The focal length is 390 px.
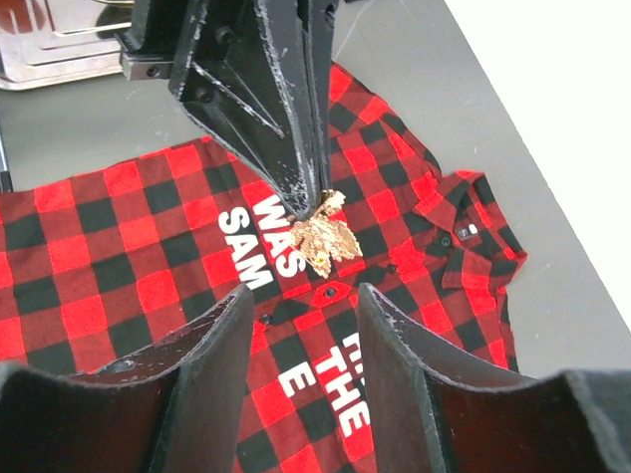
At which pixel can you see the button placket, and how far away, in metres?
(330,293), 0.479 metres

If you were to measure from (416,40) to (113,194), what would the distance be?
52.5 centimetres

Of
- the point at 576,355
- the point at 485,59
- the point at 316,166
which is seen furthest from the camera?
the point at 485,59

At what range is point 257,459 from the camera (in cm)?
40.6

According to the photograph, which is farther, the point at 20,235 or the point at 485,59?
the point at 485,59

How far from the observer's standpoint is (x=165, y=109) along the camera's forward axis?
52.2 cm

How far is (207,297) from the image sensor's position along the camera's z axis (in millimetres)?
454

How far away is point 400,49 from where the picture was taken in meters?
0.632

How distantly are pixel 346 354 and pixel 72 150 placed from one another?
0.420 m

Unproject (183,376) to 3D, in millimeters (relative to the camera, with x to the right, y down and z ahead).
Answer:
(-23, 25, 68)

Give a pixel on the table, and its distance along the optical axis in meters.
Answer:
[81,131], 0.492 meters

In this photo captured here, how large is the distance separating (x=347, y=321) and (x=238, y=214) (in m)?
0.187

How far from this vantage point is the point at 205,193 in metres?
0.492

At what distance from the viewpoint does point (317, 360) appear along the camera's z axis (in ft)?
1.482

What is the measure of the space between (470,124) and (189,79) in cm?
53.9

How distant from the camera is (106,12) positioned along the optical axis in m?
0.556

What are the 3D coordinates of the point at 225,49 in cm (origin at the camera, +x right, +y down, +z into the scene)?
(-3.8, -7.9, 16.4)

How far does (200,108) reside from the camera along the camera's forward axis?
0.585 ft
